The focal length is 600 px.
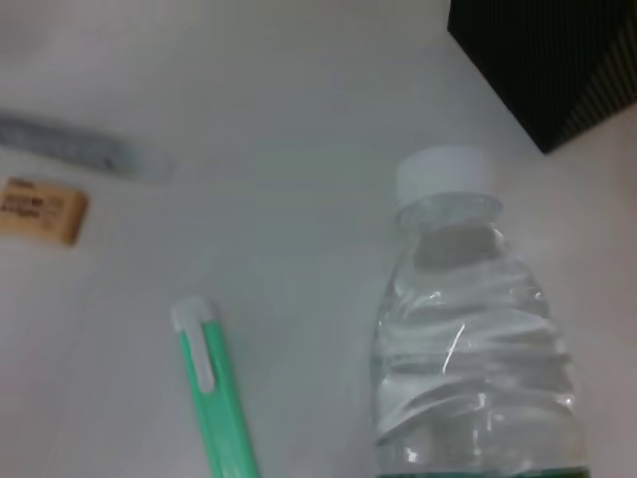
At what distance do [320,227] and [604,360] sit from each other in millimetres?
114

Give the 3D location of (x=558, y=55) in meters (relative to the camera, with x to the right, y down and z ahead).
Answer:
(0.075, -0.060, 0.196)

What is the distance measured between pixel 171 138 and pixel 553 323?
17.1 centimetres

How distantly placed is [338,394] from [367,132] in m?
0.107

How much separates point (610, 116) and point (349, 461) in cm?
16.5

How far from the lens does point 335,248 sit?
9.38 inches

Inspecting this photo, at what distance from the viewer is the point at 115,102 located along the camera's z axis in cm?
26.8

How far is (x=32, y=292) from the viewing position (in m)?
0.247

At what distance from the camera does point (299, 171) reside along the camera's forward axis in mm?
250

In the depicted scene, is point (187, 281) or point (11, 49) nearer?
point (187, 281)

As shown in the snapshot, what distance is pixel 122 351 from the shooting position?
23.6 centimetres

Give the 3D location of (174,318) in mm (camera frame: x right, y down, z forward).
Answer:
(-57, 29, 228)

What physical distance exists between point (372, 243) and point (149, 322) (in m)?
0.093

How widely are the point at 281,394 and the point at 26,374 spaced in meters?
0.101

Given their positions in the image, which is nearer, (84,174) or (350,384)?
(350,384)

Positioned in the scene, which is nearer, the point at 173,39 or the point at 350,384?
the point at 350,384

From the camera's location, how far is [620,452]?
0.205 meters

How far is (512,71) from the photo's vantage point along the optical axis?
22.8cm

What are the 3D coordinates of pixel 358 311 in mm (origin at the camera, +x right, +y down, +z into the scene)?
(13, 27, 230)

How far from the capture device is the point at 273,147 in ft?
0.834

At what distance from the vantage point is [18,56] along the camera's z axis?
281mm
